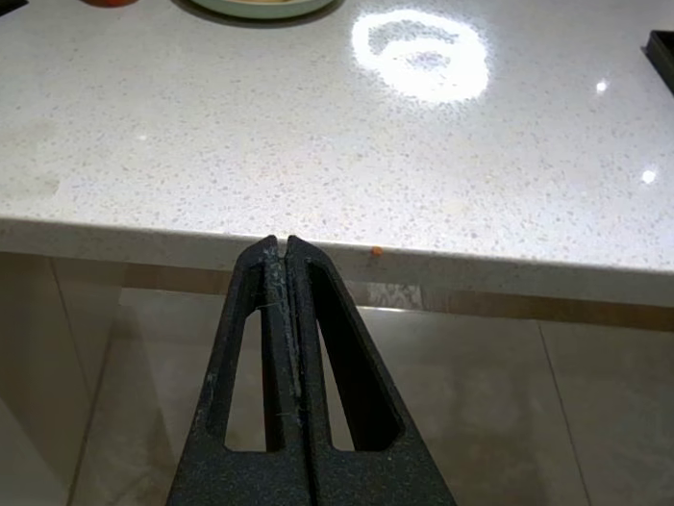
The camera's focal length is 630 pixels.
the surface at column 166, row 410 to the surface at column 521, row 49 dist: 0.94 m
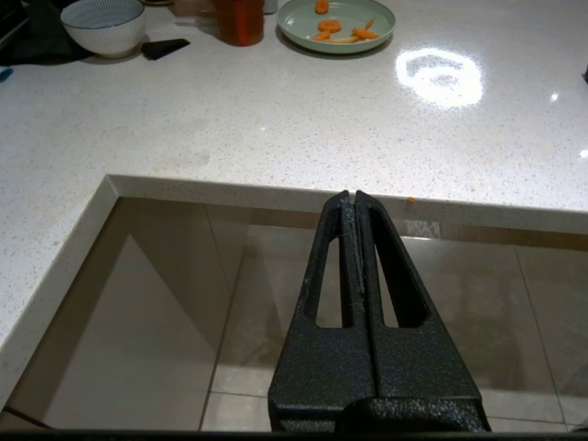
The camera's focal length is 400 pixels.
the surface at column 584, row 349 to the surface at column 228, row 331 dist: 1.10 m
